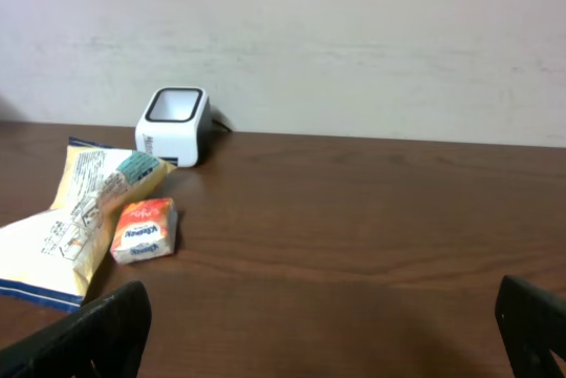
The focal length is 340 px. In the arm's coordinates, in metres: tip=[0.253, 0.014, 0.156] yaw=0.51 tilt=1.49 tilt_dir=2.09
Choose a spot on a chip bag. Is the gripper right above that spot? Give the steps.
Chip bag: pixel (46, 250)
Where the gripper would land: below the picture
Error right in the picture ≈ -0.227 m
Error up in the picture ≈ 0.151 m
Picture right, in the arm's axes = (cos(yaw), sin(yaw)) = (cos(0.51), sin(0.51)) = (0.873, 0.488)
Picture up, in the arm's axes = (-sin(yaw), cos(yaw)) = (-0.488, 0.873)
Move = error right × picture right + error up × picture up = -0.227 × (0.873, 0.488) + 0.151 × (-0.488, 0.873) = (-0.272, 0.021) m
New position = tip + move = (0.253, 0.014) + (-0.272, 0.021) = (-0.019, 0.035) m
Distance to move = √((-0.272)² + 0.021²) = 0.273 m
Lined up (within 0.02 m)? 0.273 ≥ 0.02, so no
